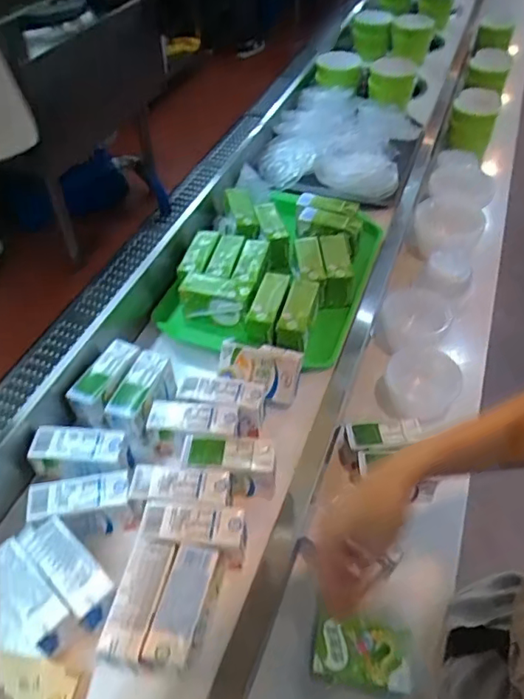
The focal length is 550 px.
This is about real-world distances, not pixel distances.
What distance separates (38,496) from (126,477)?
0.094 meters

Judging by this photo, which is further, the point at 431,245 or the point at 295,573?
the point at 431,245

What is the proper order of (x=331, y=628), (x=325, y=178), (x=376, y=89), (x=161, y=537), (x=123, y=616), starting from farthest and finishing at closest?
1. (x=376, y=89)
2. (x=325, y=178)
3. (x=331, y=628)
4. (x=161, y=537)
5. (x=123, y=616)

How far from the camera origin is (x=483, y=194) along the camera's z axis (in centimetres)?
117.6

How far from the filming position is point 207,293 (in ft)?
2.670

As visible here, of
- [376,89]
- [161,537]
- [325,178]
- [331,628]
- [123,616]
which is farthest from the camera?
[376,89]

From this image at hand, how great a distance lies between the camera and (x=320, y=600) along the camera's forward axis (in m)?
0.647

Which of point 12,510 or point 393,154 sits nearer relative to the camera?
point 12,510

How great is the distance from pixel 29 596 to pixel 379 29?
1593mm

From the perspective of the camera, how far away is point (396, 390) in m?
0.856

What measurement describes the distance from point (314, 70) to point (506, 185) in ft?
1.638

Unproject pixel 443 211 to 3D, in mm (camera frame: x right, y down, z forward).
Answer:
(371, -281, 1118)

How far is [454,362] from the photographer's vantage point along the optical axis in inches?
35.62

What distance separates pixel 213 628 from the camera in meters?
0.573

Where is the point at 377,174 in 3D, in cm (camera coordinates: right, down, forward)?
(22.4, -33.8, 106.3)

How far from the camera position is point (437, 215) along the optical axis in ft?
3.628

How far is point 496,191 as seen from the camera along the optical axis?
1.185 meters

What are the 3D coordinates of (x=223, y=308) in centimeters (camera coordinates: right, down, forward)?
(-5.8, -6.1, 81.6)

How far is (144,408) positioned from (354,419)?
1.228 ft

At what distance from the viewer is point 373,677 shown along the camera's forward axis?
60.0 cm

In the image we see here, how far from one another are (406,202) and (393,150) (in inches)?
5.30

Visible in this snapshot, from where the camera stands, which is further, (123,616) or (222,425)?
(222,425)

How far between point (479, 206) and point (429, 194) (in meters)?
0.127
